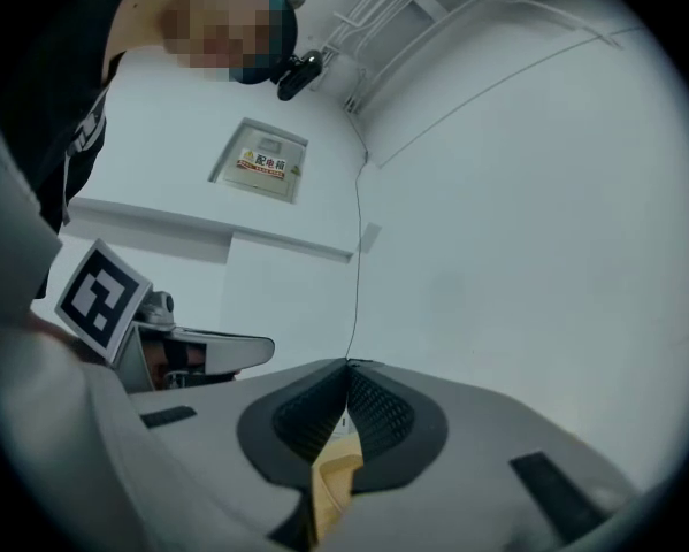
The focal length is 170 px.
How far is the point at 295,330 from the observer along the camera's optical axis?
83.0 centimetres

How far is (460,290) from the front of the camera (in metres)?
0.578

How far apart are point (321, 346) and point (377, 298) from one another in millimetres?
406

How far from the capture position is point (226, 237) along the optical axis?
78.5cm

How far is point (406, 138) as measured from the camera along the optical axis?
89.3 centimetres

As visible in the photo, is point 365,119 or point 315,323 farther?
point 365,119

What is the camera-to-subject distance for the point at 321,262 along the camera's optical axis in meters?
0.976

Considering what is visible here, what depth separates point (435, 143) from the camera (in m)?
0.718

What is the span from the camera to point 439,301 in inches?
25.30

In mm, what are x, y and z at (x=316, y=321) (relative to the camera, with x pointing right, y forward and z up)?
(-148, 901, -243)

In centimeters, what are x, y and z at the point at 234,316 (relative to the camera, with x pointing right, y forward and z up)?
(-49.7, 69.2, -18.5)

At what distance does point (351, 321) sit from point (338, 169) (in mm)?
1015

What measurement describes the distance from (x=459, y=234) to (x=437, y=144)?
536 mm

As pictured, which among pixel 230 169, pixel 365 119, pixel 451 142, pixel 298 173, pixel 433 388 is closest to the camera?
pixel 433 388

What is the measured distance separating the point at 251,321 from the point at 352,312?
0.565m

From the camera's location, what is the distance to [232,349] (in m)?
0.113

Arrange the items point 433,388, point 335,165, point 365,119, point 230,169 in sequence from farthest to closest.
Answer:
point 365,119
point 335,165
point 230,169
point 433,388

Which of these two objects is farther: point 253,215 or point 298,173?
point 298,173

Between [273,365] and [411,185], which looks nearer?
[273,365]

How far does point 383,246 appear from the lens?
3.196 feet

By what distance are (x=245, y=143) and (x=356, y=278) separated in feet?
3.533

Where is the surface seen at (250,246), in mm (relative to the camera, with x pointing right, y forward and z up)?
(-458, 771, 141)

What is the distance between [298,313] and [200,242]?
2.041 feet
